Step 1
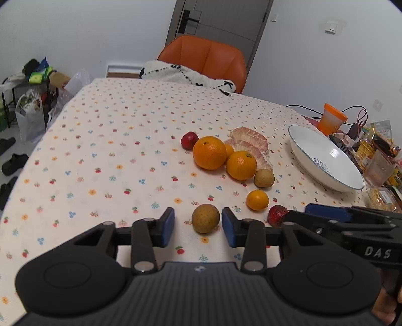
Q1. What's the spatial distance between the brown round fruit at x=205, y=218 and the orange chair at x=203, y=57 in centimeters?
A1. 98.4 cm

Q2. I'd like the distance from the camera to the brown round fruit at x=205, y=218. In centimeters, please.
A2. 15.8 cm

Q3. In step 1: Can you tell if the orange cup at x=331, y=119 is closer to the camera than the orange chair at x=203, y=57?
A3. Yes

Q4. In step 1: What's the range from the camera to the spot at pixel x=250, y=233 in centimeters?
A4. 8.7 cm

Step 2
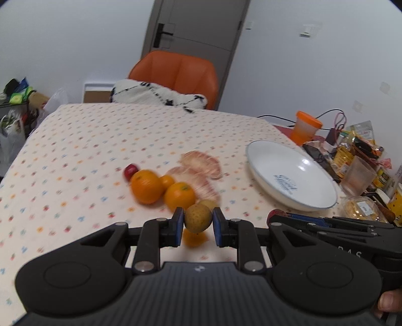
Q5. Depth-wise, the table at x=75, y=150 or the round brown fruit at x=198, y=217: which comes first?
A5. The round brown fruit

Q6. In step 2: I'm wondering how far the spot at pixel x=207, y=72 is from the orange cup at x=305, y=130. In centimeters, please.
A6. 59.9 cm

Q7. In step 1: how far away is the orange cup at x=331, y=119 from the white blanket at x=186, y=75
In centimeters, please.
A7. 66.7 cm

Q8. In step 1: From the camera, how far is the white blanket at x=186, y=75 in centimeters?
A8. 82.3 cm

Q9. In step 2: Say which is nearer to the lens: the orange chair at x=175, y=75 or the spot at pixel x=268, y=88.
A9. The orange chair at x=175, y=75

